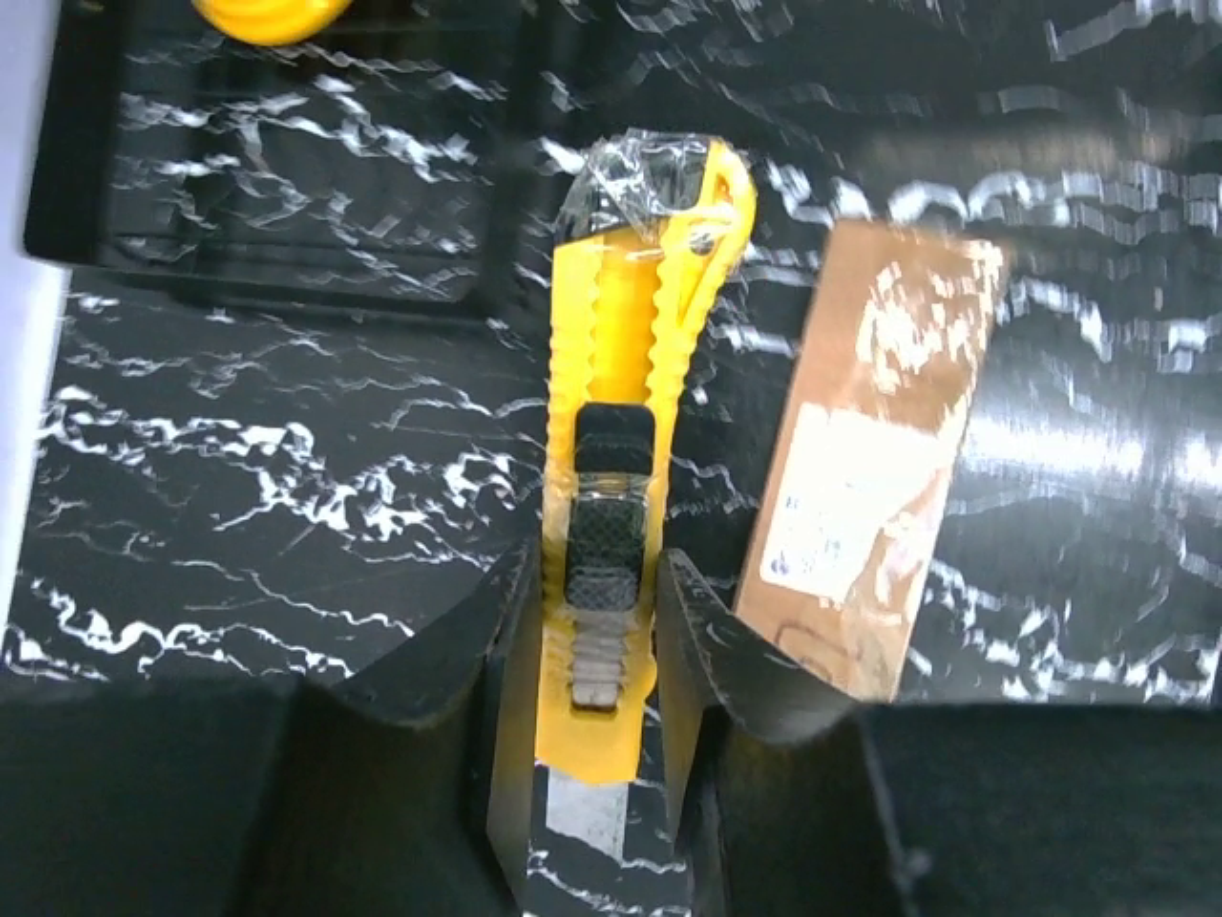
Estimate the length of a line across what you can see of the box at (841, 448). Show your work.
Actual size ≈ 7.0 cm
Edge pixels: (780, 432), (949, 477)
Apparent size = √((949 - 780)² + (477 - 432)²) = 175 px
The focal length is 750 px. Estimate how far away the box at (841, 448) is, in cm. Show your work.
Depth = focal length · actual size / apparent size = 750 · 7.0 / 175 = 30.0 cm
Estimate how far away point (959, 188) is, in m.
0.37
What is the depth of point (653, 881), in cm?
39.8
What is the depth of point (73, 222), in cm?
44.8
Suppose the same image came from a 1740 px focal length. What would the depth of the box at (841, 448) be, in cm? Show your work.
Depth = focal length · actual size / apparent size = 1740 · 7.0 / 175 = 69.6 cm
